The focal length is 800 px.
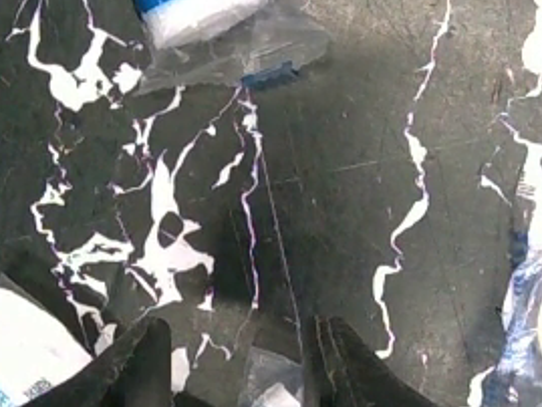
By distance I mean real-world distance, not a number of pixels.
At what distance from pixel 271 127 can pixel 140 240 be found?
4.7 centimetres

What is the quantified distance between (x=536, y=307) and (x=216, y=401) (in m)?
0.091

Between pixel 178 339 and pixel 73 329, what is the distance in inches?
1.17

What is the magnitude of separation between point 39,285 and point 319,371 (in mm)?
127

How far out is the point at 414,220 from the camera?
0.686 feet

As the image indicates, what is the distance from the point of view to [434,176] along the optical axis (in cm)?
20.7

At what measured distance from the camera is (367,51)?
203 mm

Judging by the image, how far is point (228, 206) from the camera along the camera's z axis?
8.36 inches

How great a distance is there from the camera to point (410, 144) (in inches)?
8.12

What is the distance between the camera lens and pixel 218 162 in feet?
0.691

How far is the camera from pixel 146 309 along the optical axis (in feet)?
0.717

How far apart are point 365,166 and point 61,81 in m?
0.083

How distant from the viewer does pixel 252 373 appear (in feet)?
0.689

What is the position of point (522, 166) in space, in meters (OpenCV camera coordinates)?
(0.065, -0.009, 0.205)

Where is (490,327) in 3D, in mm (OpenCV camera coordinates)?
(59, 34, 212)

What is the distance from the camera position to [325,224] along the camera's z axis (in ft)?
0.692

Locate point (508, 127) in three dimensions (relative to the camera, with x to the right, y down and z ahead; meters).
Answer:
(0.061, -0.019, 0.204)
